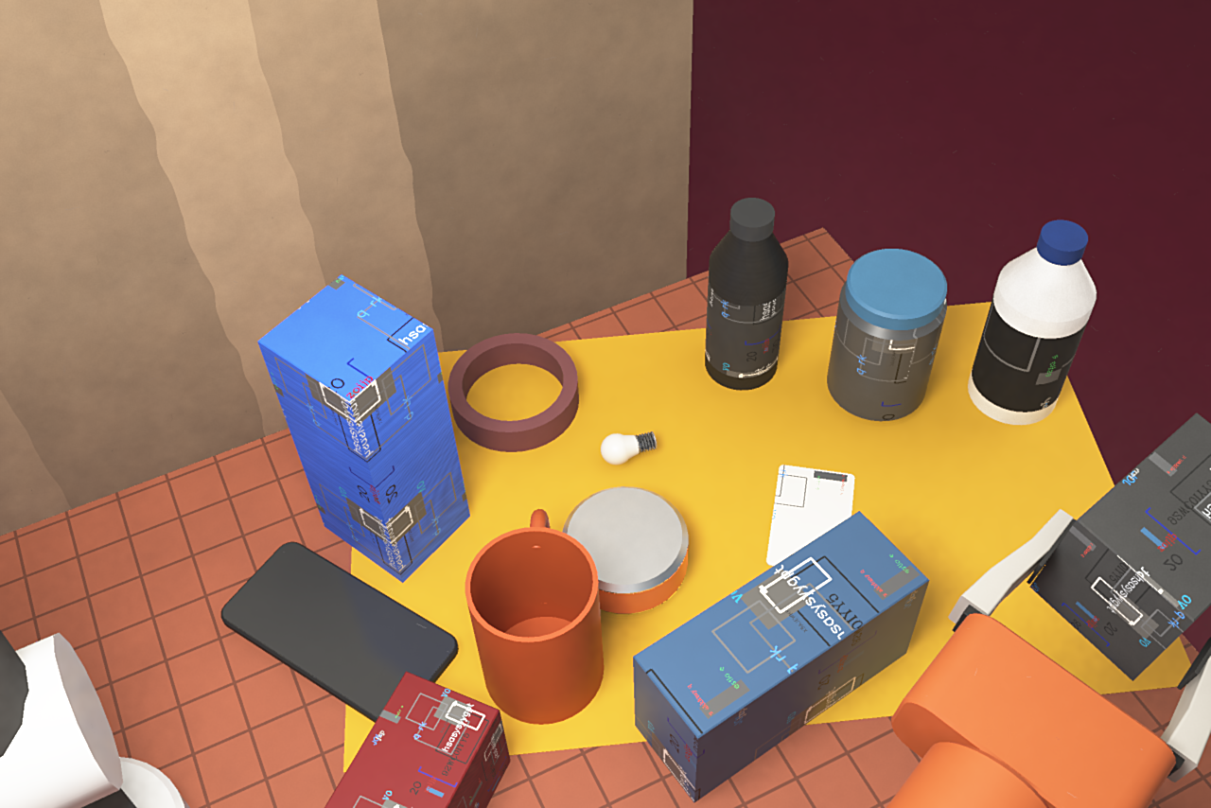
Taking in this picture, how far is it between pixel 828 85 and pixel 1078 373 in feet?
2.851

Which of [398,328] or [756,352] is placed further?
[756,352]

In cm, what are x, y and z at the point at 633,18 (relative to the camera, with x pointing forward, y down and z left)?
(116.4, -35.2, -2.5)

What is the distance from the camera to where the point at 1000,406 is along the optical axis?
36.68 inches

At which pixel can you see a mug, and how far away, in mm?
[536, 602], 831 mm

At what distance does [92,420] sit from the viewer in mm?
1213

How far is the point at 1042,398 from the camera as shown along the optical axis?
919 millimetres

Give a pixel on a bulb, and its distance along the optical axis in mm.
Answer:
(626, 447), 915 mm

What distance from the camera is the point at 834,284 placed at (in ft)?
3.408

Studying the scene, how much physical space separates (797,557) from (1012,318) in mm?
245

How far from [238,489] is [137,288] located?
0.300 meters

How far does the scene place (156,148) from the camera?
3.408ft

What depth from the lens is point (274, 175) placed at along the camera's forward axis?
1109 mm

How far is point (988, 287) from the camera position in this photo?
2.285 meters

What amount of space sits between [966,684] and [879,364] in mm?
339

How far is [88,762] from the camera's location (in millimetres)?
603

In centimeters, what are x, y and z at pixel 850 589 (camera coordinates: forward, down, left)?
(75.1, 11.0, -14.4)

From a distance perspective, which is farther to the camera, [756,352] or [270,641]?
[756,352]

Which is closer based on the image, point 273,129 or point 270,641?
point 270,641
